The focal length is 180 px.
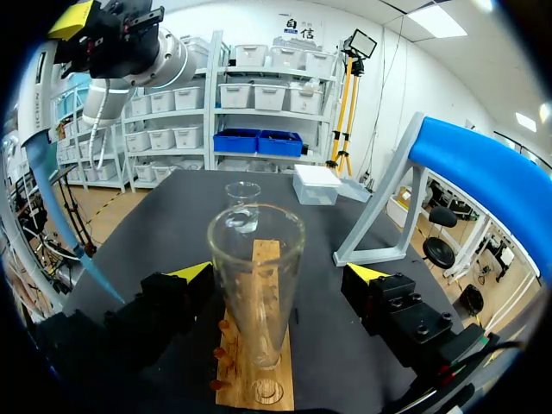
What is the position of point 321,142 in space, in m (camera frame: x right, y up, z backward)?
(0.490, 0.700, -2.045)

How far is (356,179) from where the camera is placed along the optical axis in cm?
247.3

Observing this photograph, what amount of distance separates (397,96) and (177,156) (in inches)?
120.23

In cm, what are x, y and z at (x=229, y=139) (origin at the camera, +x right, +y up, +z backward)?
(-46.1, 57.5, -156.6)

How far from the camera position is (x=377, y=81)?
1766mm

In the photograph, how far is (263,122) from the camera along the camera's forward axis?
206.4 centimetres

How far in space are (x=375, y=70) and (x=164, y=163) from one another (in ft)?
9.629

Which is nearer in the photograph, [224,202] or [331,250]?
[331,250]

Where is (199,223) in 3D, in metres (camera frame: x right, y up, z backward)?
(-0.168, -0.046, -0.355)

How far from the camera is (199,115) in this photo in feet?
6.104

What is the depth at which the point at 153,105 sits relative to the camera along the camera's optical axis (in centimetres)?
141.2

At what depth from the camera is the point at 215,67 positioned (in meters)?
1.258

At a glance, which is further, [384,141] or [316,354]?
[384,141]

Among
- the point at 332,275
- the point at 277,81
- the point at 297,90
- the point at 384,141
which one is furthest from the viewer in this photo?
the point at 384,141

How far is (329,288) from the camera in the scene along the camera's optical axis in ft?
0.815

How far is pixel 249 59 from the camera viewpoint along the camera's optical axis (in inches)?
49.10

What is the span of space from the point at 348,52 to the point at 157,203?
168.5 cm

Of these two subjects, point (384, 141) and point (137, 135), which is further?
point (384, 141)

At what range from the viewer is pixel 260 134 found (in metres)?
1.814

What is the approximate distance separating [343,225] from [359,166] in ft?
7.458

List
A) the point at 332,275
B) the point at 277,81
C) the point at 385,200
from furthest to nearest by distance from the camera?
the point at 277,81 → the point at 332,275 → the point at 385,200

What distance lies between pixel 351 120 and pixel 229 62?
1.413m

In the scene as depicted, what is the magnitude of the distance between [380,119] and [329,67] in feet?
3.927
